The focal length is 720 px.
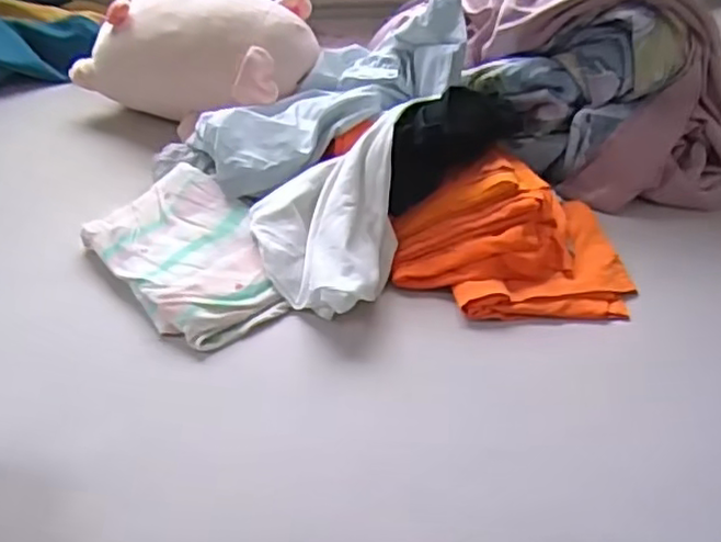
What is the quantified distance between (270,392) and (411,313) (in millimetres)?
195

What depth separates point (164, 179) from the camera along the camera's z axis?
0.958 meters

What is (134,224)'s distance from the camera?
0.902 metres

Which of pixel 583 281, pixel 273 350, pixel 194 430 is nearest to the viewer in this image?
pixel 194 430

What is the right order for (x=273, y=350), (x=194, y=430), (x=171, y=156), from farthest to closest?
(x=171, y=156), (x=273, y=350), (x=194, y=430)

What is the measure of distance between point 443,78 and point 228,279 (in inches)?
16.92

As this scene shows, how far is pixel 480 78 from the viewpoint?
102.9cm

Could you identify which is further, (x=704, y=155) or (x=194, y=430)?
(x=704, y=155)

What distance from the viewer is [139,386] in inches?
28.79

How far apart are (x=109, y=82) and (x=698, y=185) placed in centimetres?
89.6

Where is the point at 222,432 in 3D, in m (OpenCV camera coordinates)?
(-0.135, 0.159, 0.709)

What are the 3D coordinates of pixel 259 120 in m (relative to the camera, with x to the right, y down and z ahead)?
(-0.136, -0.203, 0.968)

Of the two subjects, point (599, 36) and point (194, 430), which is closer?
point (194, 430)

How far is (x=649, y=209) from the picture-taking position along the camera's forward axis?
3.438ft

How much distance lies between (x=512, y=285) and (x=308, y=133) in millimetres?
341

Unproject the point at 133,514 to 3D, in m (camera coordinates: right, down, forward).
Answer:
(-0.202, 0.216, 0.640)

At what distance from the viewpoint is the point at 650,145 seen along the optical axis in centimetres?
102.3

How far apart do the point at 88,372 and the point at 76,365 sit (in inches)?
0.61

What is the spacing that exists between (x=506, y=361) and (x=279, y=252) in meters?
0.293

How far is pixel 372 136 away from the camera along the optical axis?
3.004ft

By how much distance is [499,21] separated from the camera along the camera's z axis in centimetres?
107.1

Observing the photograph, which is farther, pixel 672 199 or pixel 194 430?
pixel 672 199

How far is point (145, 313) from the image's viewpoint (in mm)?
820
